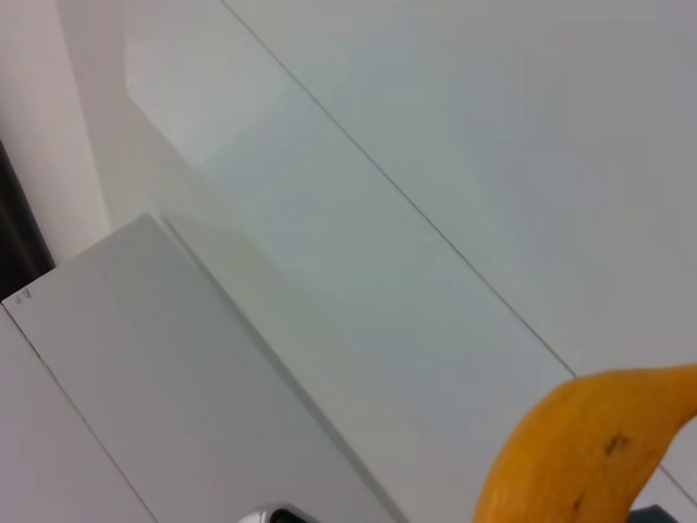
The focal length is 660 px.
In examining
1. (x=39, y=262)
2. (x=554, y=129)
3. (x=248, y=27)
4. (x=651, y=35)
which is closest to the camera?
(x=651, y=35)

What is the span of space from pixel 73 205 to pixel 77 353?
838 mm

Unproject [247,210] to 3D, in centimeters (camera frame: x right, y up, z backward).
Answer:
(-15.5, 7.6, -94.1)

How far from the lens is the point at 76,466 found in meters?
1.284

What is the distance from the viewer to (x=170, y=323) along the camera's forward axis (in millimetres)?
1379

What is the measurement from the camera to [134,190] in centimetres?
143.7

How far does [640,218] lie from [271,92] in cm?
41.6

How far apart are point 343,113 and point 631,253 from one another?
0.975 ft

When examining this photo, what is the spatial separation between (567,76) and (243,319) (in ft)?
3.421

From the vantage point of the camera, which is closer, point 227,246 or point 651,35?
point 651,35

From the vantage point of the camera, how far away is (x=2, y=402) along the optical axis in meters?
1.317

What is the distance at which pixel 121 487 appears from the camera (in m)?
1.275

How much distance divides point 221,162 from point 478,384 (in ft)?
1.521

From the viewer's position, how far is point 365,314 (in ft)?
2.745

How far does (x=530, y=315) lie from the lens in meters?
0.586

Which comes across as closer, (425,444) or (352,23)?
(352,23)

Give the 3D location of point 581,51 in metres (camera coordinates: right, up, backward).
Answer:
(0.139, 0.132, -0.412)

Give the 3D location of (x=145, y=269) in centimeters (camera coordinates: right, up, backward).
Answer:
(-45.0, -1.2, -141.5)

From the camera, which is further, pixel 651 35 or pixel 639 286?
pixel 639 286

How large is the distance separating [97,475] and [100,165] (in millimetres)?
690

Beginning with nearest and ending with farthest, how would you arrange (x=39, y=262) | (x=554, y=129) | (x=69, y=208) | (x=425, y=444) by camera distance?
(x=554, y=129) → (x=425, y=444) → (x=69, y=208) → (x=39, y=262)

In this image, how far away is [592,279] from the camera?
1.666 feet

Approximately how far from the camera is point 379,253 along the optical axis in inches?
28.58
